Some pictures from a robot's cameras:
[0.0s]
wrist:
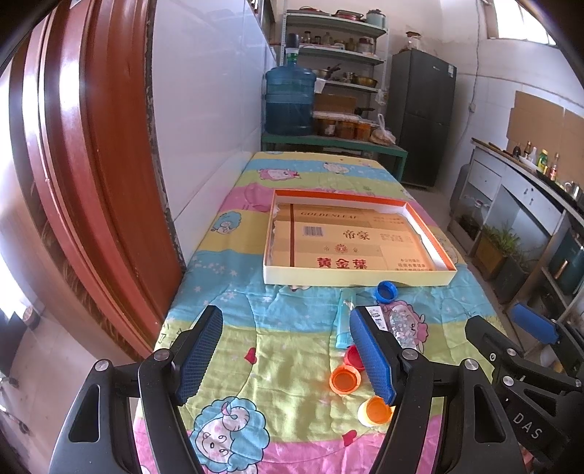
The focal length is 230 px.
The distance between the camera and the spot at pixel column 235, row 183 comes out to 56 centimetres.
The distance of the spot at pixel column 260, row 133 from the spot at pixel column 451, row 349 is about 110 centimetres.
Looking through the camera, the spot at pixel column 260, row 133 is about 99 centimetres away.
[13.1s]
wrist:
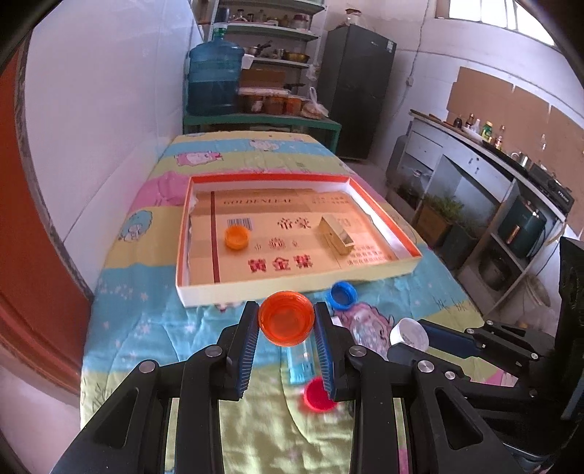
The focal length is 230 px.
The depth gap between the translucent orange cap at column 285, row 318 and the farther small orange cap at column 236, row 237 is 15 centimetres.
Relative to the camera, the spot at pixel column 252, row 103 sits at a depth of 94 centimetres.
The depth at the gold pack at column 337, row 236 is 29 centimetres.
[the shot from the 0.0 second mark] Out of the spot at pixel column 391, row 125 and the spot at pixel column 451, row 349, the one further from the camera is the spot at pixel column 391, row 125.
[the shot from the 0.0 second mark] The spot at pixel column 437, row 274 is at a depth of 28 centimetres.
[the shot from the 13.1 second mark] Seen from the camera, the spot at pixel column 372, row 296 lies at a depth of 24 centimetres.
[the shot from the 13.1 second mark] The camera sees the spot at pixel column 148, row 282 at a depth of 21 centimetres.
